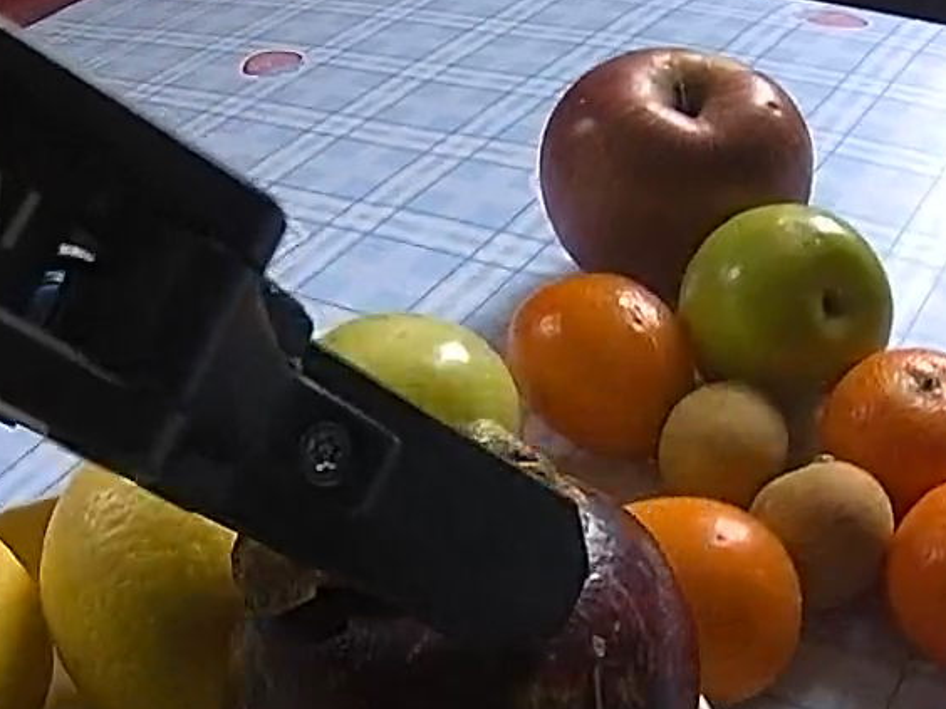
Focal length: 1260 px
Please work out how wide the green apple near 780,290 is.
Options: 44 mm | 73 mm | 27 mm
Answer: 44 mm
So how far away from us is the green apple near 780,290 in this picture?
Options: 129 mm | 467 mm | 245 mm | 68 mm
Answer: 245 mm
